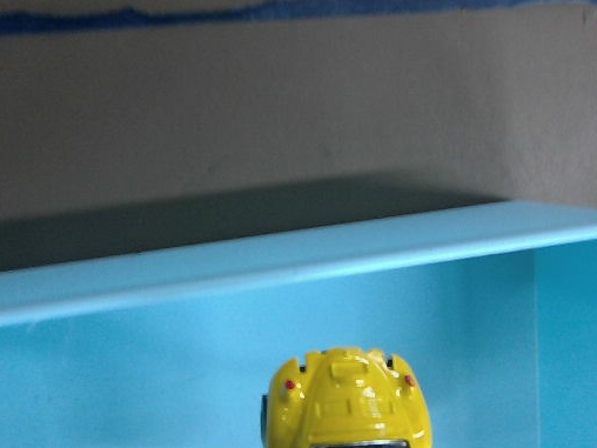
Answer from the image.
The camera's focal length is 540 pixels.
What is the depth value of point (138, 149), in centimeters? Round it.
About 26 centimeters
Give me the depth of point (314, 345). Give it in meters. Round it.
About 0.29 meters
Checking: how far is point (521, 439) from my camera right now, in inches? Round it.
About 12 inches
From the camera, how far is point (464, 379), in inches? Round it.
About 12 inches
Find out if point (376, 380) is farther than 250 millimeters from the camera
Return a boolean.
False
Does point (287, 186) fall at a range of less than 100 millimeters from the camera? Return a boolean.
False
